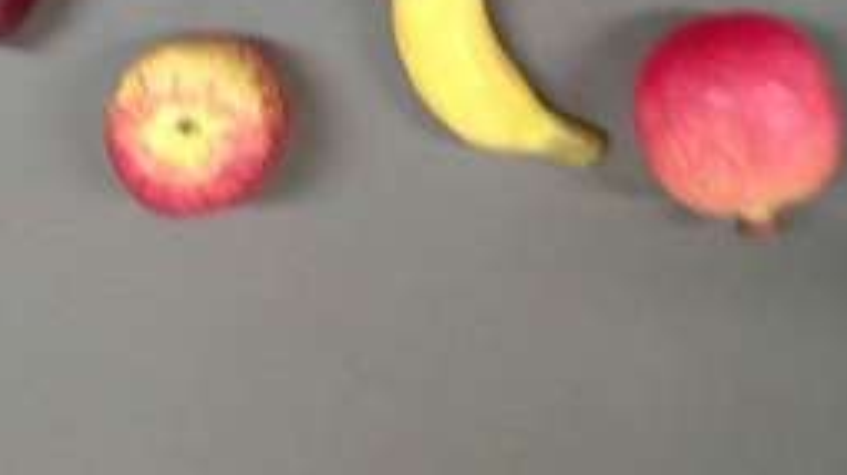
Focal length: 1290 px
> Quick check: width of the apple at <194, 127>?
Around 6.9 cm.
> What's the distance from my viewpoint to the banana?
Around 50.1 cm.
> How far away does the apple at <194, 127> sit from the point where this was shot?
Around 49.6 cm.
> For the log: distance between the banana at <453, 51> and the apple at <194, 127>?
Around 10.4 cm.
